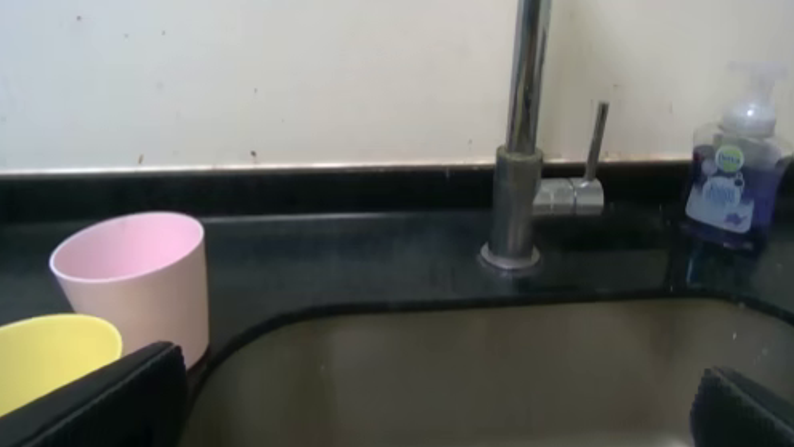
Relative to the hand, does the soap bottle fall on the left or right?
Right

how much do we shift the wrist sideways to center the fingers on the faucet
64 mm to the right

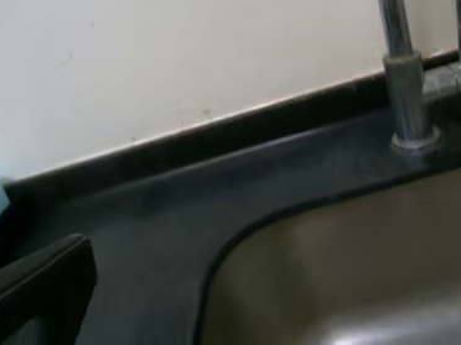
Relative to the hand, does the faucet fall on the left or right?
Right

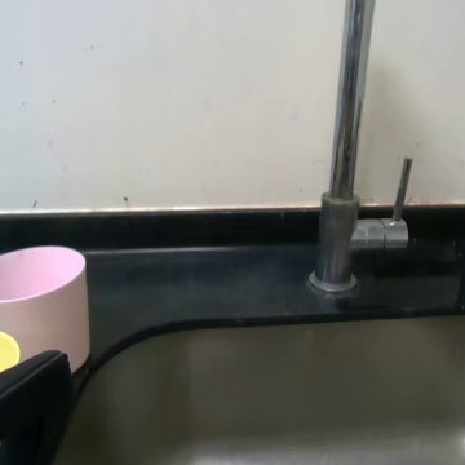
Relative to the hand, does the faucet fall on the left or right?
Right

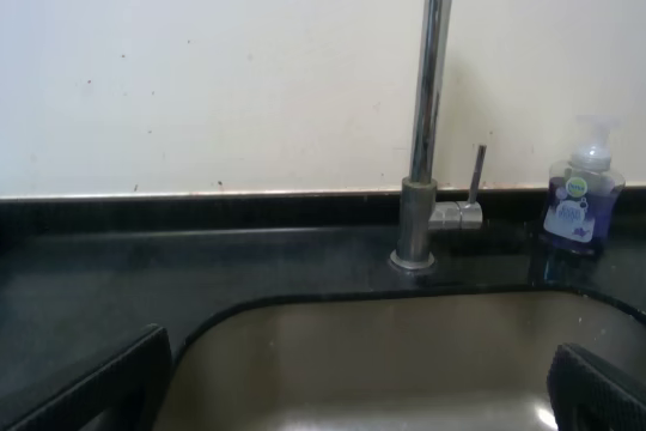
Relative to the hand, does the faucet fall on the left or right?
Right

